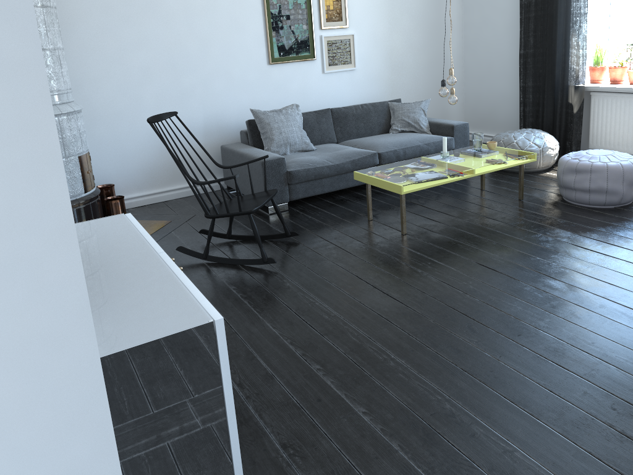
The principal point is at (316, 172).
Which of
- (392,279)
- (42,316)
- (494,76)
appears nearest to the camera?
(42,316)

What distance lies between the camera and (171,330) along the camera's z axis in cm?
827

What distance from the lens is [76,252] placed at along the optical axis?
0.56 m

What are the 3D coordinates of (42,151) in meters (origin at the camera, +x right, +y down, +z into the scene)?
(-0.26, -0.02, 0.52)

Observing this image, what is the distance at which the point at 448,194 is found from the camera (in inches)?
192

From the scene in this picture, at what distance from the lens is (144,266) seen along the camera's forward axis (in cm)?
901

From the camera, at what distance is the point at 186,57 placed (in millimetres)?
5237

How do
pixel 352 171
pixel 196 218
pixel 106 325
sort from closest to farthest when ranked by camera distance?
pixel 196 218
pixel 352 171
pixel 106 325

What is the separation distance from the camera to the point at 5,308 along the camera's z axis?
1.75 ft

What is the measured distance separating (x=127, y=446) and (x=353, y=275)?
2.12m

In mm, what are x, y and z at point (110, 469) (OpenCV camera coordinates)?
(-232, 336, 615)

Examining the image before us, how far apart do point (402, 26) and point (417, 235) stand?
3319 mm

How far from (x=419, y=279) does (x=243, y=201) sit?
1337 mm

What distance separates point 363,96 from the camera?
633cm

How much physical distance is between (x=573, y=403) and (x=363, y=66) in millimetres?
4685

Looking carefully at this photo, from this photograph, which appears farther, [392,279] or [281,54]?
[281,54]

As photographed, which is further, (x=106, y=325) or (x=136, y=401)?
(x=106, y=325)

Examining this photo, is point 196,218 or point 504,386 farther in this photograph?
point 196,218

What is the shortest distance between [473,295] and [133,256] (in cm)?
734

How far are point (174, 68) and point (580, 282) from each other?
3.90 meters

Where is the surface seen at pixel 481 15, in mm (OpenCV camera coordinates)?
(2005, -1907, 6625)

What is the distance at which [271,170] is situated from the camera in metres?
4.60

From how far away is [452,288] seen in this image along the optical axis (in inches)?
122
